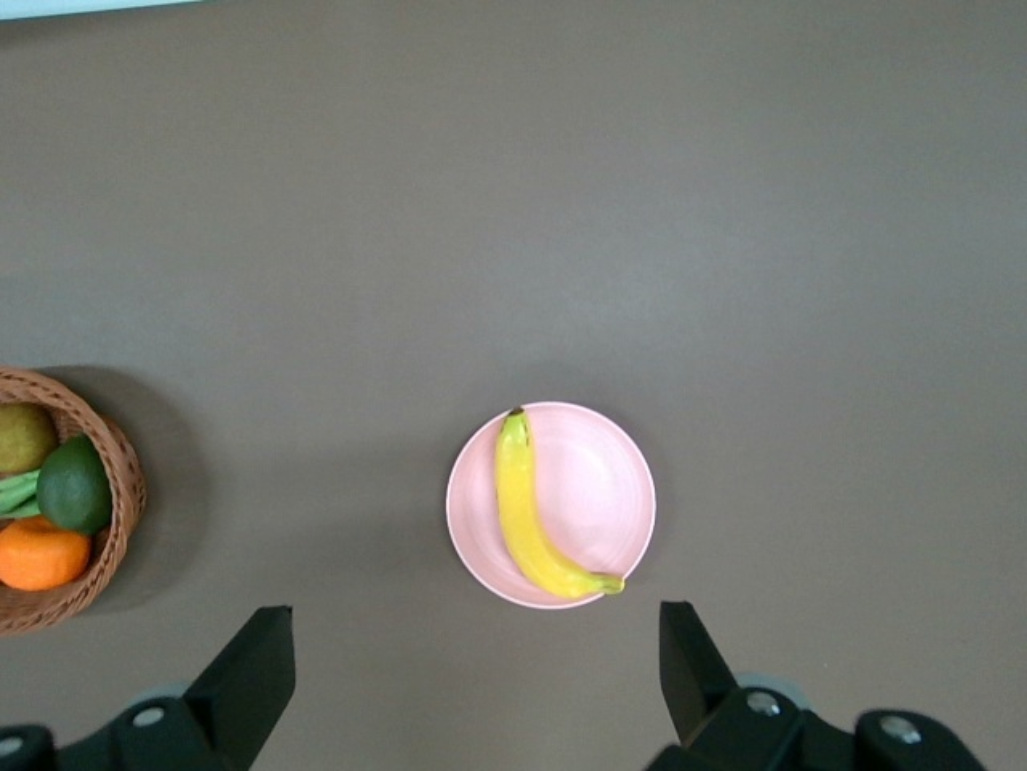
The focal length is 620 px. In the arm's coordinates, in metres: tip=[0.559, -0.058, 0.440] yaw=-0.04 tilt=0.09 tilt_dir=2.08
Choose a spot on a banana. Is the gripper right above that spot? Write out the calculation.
Banana: pixel (536, 522)
Where the gripper would land: (522, 436)
Offset right in the picture ≈ 0.011 m
Offset up in the picture ≈ -0.083 m
Picture right, in the arm's axes = (cos(yaw), sin(yaw)) = (cos(-0.04), sin(-0.04)) = (0.999, -0.040)
Picture up, in the arm's axes = (-sin(yaw), cos(yaw)) = (0.040, 0.999)
Move = offset right × picture right + offset up × picture up = 0.011 × (0.999, -0.040) + (-0.083) × (0.040, 0.999) = (0.008, -0.083) m
New position = tip + move = (0.559, -0.058) + (0.008, -0.083) = (0.567, -0.141) m
Length of the move = √(0.008² + (-0.083)²) = 0.083 m
Lined up (within 0.02 m)? 0.083 ≥ 0.02, so no
